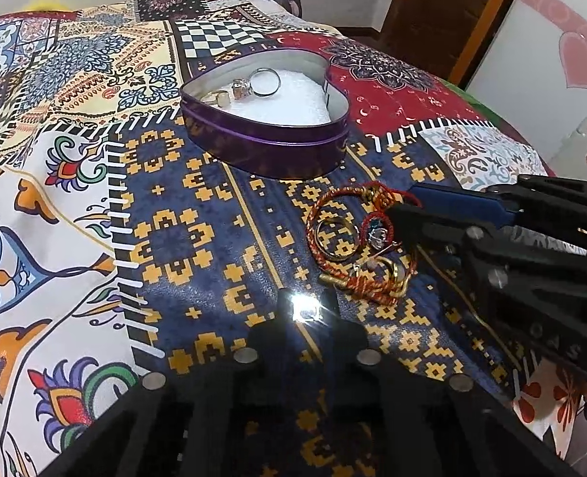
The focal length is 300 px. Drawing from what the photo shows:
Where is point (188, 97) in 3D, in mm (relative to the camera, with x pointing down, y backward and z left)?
(-76, -144, 59)

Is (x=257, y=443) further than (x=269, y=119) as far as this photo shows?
No

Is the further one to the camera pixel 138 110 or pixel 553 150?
pixel 553 150

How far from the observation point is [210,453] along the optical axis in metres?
0.047

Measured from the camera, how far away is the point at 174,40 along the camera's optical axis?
0.224 metres

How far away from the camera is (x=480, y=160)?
0.552 ft

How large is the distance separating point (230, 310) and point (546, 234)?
15.1 centimetres

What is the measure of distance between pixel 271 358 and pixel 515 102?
1.166 meters

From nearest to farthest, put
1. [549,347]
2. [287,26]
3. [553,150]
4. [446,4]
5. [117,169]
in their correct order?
[549,347]
[117,169]
[287,26]
[553,150]
[446,4]

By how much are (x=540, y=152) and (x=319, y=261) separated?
3.547 feet

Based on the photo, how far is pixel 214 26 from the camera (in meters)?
0.256

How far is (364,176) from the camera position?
0.161 m

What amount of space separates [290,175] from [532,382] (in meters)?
0.164

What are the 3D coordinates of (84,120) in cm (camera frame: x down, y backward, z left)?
(-8.0, -16.0, 14.9)

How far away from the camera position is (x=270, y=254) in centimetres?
13.4

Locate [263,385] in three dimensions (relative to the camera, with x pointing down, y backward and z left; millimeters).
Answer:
(39, -73, 8)

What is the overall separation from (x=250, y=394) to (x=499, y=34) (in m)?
1.233

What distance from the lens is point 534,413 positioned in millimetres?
84

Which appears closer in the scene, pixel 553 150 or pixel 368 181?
pixel 368 181

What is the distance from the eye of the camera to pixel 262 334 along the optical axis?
0.093 metres

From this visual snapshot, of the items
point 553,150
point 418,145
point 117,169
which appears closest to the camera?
point 117,169

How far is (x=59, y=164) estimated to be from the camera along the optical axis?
0.132 m

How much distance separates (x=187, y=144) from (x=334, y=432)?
6.67 inches
